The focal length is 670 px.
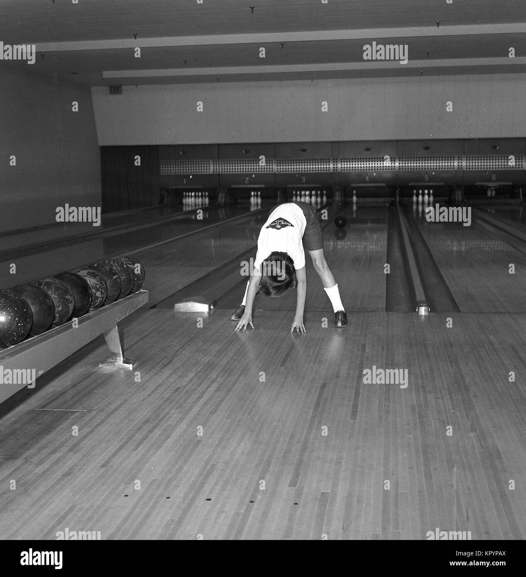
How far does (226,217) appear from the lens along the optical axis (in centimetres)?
1187

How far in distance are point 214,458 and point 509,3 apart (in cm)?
655

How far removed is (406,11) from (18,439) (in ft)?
21.7

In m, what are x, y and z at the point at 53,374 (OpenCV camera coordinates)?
(-1.05, 0.43, 3.36)

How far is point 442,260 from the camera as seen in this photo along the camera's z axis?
6.94m

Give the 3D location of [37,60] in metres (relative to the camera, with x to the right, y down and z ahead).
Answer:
(-3.40, -3.44, 10.06)

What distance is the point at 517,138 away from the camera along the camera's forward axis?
13195mm

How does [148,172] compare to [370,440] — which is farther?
[148,172]

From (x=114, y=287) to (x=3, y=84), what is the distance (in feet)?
26.8

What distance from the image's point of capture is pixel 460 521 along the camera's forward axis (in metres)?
1.89

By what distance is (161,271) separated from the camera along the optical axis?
6.61 meters

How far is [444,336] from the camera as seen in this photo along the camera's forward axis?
13.3 feet

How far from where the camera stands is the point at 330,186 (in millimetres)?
14367

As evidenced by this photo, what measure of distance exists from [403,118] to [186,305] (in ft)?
31.8

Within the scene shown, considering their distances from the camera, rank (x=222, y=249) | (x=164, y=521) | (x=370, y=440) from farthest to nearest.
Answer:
(x=222, y=249) → (x=370, y=440) → (x=164, y=521)

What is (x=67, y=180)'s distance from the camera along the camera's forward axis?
12898 millimetres

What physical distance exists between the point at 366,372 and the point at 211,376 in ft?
2.57

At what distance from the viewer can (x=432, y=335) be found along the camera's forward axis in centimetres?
408

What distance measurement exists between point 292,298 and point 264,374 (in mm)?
1974

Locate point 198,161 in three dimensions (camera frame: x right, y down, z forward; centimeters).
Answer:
(-140, -278, 1455)

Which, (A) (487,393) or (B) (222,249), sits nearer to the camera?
(A) (487,393)

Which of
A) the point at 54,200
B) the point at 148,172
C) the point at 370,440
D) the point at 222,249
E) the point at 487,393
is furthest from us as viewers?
the point at 148,172

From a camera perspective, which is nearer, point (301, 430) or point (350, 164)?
point (301, 430)
